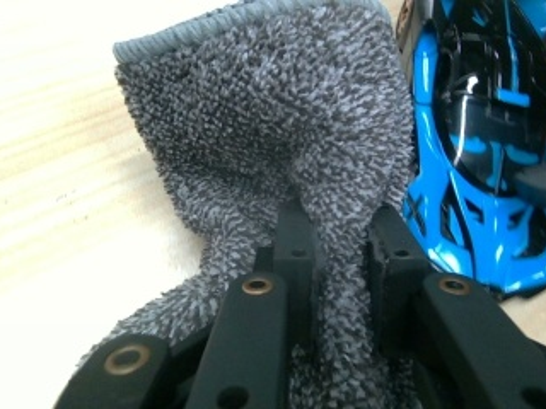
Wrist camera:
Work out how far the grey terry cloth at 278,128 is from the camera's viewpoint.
Its depth is about 8.0 cm.

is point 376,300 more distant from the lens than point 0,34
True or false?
False.

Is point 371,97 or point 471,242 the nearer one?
Point 371,97 is closer to the camera.

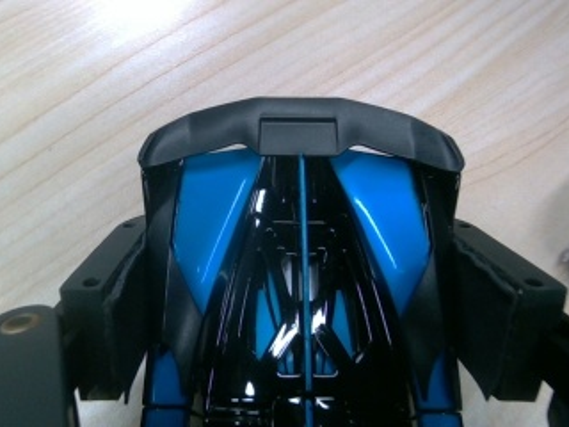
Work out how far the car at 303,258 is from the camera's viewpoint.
Its depth is about 7.4 cm.

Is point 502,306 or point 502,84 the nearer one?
Point 502,306 is closer to the camera.

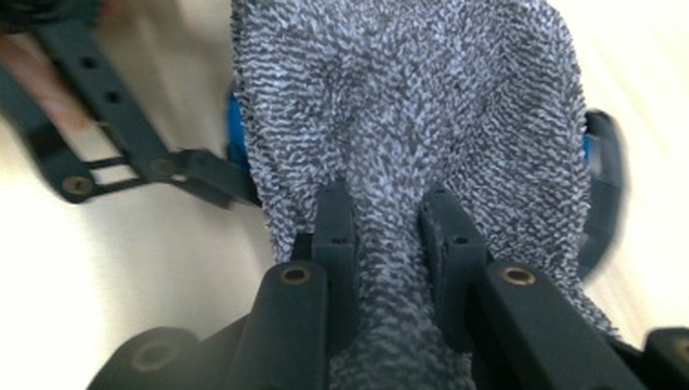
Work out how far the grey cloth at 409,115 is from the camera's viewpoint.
Its depth is about 9.8 cm.

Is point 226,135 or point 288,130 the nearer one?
Point 288,130 is closer to the camera.

